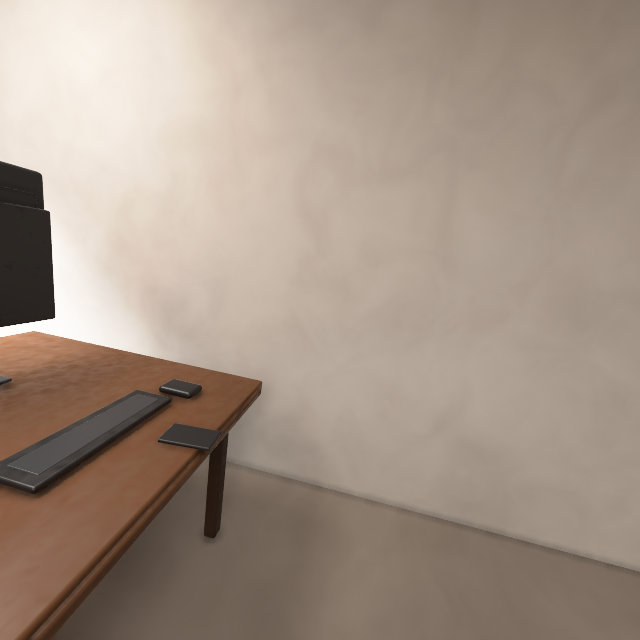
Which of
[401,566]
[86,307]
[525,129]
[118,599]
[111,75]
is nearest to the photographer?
[118,599]

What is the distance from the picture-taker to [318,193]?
1.41 metres

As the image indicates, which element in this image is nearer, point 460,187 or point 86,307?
point 460,187

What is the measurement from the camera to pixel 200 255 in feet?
5.17

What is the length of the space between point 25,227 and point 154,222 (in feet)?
2.16

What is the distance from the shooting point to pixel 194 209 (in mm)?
1532

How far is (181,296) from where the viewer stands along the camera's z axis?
164.2 centimetres

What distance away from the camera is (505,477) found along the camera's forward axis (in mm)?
1508

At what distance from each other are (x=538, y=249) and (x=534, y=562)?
159.3 centimetres

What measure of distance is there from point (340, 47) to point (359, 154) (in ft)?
1.53

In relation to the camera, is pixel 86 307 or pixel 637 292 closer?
pixel 637 292

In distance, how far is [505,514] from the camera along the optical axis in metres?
1.55

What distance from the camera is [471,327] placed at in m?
1.40

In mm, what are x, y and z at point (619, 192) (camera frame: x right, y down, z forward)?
(1288, -549, 1196)

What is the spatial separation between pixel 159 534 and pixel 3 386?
35.79 inches

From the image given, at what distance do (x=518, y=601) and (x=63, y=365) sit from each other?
2.25 meters

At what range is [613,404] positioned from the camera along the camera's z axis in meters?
1.35

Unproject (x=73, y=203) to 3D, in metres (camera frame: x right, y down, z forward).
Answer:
(-1.464, -0.692, 1.651)

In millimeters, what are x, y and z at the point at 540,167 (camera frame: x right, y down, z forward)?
(974, -673, 1228)

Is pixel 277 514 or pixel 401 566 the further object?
pixel 277 514

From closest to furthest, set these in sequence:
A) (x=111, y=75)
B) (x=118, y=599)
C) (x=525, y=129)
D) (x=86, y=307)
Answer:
(x=118, y=599), (x=525, y=129), (x=111, y=75), (x=86, y=307)

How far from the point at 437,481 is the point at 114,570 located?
5.166 feet

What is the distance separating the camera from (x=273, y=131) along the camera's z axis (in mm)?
1389
